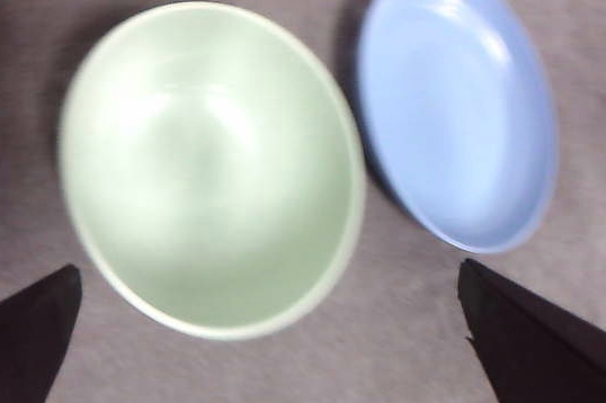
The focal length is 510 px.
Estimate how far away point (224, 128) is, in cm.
26.8
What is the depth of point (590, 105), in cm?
49.6
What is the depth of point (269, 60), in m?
0.252
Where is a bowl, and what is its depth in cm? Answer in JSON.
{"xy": [212, 159], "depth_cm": 26.3}
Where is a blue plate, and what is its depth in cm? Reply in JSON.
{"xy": [457, 107], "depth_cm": 37.6}
